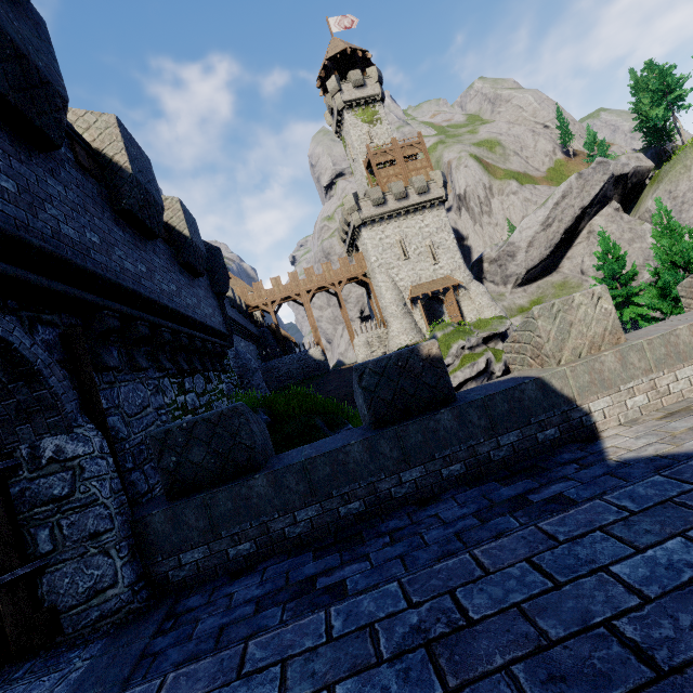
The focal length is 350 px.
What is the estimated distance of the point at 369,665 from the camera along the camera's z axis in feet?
4.18

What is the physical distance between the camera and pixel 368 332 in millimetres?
39781

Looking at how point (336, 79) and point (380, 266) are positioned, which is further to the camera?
point (336, 79)

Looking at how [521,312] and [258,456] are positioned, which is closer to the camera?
[258,456]

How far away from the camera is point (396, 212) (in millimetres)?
37750

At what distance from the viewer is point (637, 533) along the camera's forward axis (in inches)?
58.9

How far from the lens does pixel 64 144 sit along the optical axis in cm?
520

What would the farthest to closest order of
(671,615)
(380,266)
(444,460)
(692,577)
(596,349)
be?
(380,266) > (596,349) > (444,460) > (692,577) > (671,615)

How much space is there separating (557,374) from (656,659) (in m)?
4.68

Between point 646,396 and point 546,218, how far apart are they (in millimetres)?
42041

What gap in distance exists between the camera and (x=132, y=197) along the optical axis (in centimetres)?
629

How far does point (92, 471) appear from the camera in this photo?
4133 mm

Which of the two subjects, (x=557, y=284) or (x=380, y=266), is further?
(x=557, y=284)

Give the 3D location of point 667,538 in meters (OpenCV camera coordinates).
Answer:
(1.31, 0.78, 1.42)

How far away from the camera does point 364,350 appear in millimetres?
39031

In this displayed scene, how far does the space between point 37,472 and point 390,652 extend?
184 inches

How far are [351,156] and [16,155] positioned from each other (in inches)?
1802

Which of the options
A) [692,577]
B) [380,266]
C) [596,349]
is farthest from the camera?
[380,266]

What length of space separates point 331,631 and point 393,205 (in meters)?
40.2

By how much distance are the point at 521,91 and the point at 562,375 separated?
95484 mm

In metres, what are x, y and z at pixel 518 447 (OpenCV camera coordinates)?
(2.46, 1.45, 4.96)

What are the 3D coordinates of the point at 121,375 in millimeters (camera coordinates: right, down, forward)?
(-3688, 471, 5688)

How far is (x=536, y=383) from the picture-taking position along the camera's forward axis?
5055 millimetres
